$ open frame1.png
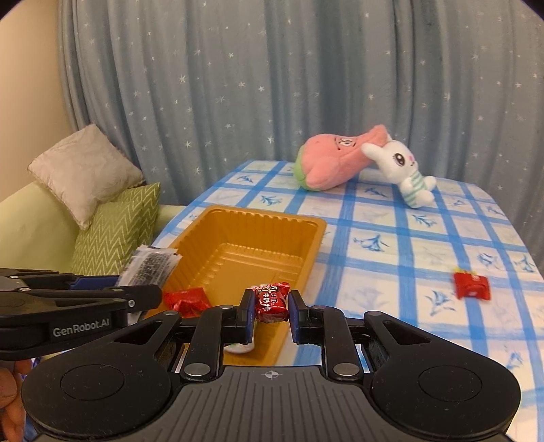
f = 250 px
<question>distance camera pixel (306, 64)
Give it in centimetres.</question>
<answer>64 centimetres</answer>
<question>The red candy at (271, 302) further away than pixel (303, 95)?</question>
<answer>nope</answer>
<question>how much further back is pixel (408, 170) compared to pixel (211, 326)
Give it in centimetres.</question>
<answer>39 centimetres</answer>
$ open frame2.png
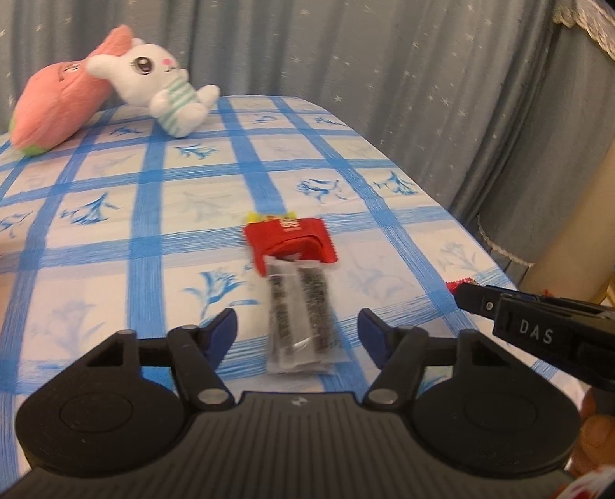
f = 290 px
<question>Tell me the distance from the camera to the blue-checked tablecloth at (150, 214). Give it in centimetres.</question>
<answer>24 centimetres</answer>
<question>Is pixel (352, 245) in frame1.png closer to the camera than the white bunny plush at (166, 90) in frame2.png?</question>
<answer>nope</answer>
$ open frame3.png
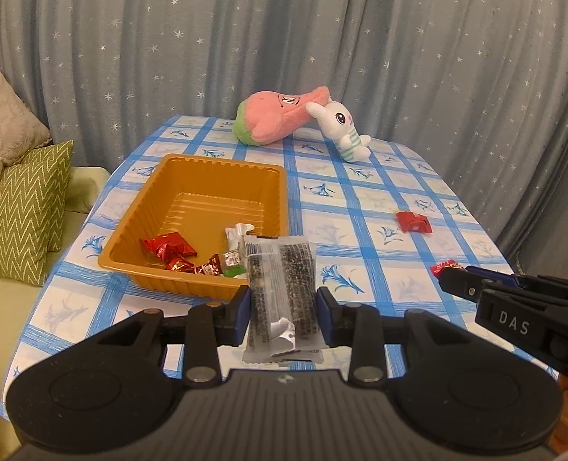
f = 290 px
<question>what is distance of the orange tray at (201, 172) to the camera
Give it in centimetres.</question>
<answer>47 centimetres</answer>
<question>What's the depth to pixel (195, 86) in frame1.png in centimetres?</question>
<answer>77 centimetres</answer>
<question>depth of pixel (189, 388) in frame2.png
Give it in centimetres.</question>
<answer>6 centimetres</answer>
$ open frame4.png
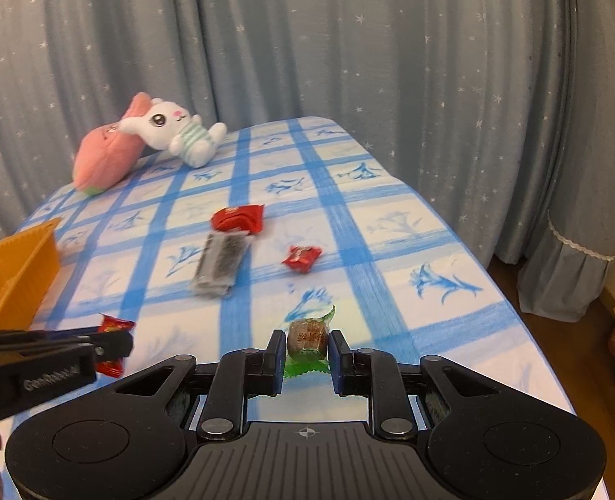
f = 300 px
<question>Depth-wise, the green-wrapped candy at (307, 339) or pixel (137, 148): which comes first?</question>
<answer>the green-wrapped candy at (307, 339)</answer>
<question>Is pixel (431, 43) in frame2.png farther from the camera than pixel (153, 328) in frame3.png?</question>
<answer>yep</answer>
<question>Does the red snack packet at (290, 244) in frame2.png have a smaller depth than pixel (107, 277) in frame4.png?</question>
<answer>yep</answer>
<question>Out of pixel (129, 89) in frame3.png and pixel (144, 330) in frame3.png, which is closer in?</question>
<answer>pixel (144, 330) in frame3.png</answer>
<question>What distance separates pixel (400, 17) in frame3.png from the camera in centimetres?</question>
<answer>62 centimetres</answer>
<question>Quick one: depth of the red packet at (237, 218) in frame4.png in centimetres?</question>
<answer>33 centimetres</answer>
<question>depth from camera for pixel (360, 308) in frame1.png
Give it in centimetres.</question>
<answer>32 centimetres</answer>
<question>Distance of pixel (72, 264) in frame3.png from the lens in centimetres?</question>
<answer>32 centimetres</answer>
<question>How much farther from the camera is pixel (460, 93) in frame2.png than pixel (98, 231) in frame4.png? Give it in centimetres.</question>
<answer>37 centimetres</answer>
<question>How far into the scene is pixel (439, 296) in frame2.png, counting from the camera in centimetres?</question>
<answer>23 centimetres</answer>
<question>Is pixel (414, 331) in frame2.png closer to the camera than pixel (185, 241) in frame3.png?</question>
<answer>yep</answer>
